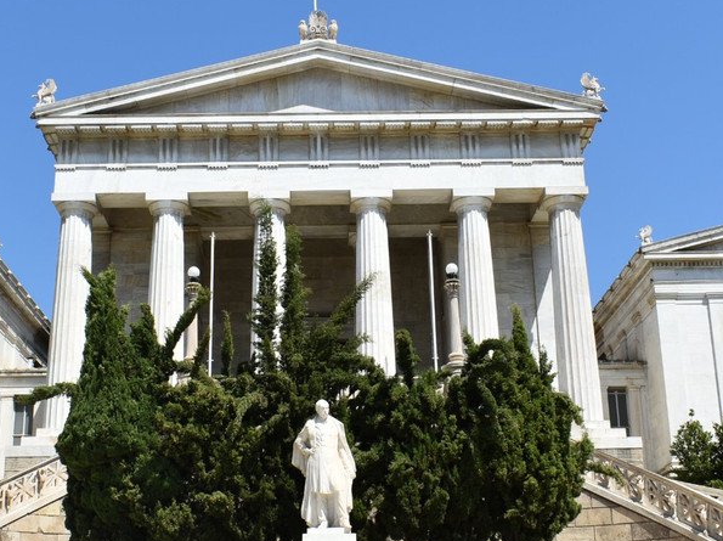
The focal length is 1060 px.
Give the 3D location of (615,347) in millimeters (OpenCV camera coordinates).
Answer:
(10729, 3246, 45222)

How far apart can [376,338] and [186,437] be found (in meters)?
14.2

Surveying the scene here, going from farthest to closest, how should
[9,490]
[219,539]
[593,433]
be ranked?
[593,433] > [9,490] > [219,539]

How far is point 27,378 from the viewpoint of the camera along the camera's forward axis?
3771cm

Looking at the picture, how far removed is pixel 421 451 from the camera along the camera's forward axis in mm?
20323

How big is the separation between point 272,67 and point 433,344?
36.2 ft

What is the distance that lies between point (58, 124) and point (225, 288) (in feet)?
28.9

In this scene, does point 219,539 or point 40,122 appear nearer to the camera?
point 219,539

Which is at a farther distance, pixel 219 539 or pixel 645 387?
pixel 645 387

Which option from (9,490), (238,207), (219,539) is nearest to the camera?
(219,539)

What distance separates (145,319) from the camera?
22136 mm

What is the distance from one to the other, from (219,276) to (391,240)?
22.2ft

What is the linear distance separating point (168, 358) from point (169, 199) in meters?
14.8

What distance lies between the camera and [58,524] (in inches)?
941

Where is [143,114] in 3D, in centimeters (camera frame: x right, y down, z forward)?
(-747, -533, 3633)

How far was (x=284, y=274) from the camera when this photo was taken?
2175 cm

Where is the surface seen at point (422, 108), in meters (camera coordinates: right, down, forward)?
(2.10, -5.60, 37.14)

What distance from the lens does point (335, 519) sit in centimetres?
1854

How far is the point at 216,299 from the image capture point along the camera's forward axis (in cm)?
3990

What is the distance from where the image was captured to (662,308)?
3923cm

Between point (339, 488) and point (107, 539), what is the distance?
5284mm

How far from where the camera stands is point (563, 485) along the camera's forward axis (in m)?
20.9

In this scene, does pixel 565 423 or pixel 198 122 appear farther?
pixel 198 122
